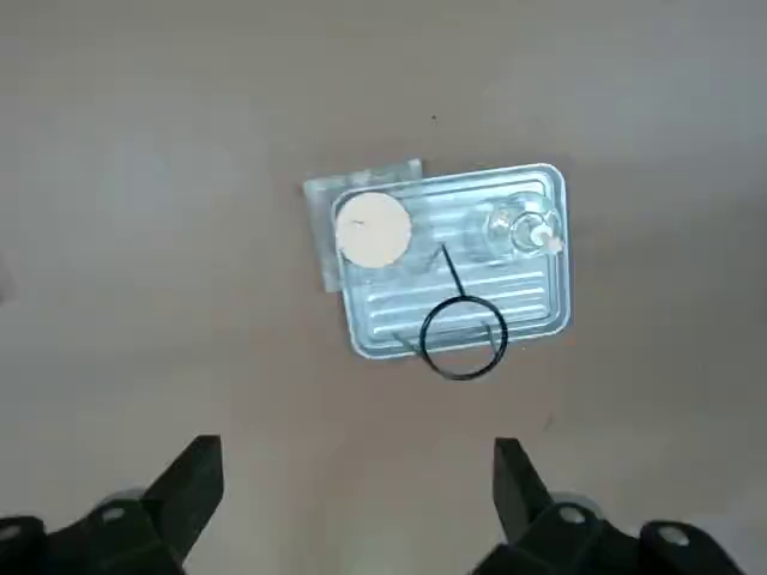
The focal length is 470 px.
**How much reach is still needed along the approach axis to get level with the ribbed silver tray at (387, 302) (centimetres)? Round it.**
approx. 39 cm

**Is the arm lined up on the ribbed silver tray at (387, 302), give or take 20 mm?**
yes

